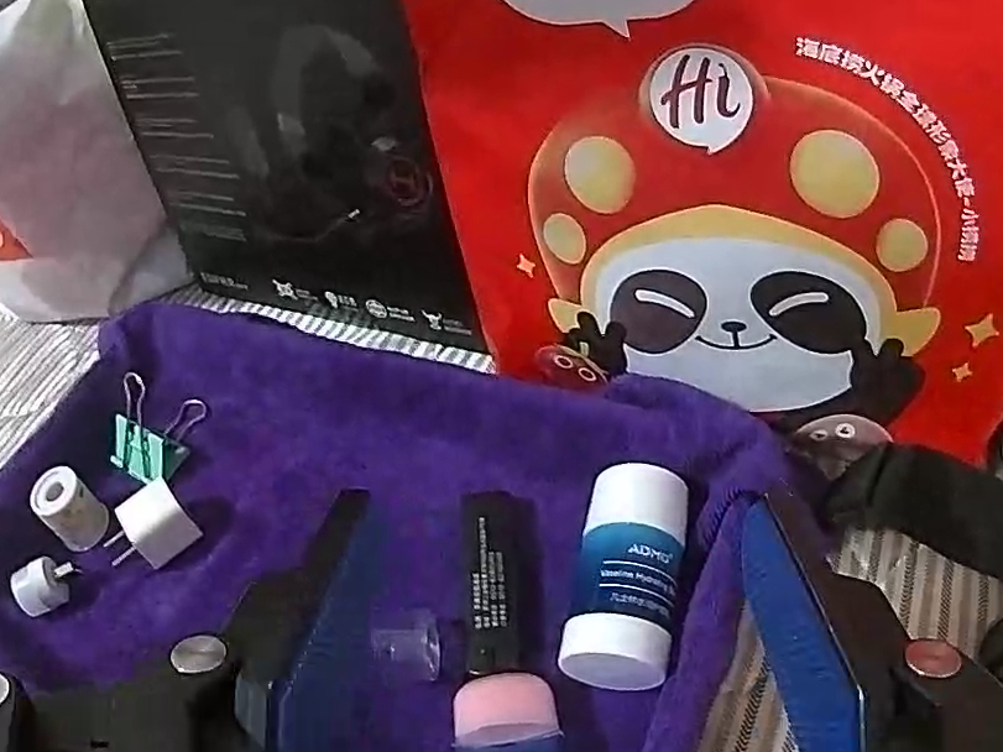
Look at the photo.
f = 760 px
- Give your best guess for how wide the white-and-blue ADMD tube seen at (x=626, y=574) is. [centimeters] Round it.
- about 3 centimeters
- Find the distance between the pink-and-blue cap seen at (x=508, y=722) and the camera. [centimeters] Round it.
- about 22 centimeters
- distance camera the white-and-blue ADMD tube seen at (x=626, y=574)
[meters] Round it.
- about 0.24 meters
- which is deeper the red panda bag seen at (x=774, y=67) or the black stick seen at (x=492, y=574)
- the black stick
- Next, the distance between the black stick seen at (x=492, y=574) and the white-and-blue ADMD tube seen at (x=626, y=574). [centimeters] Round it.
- about 6 centimeters
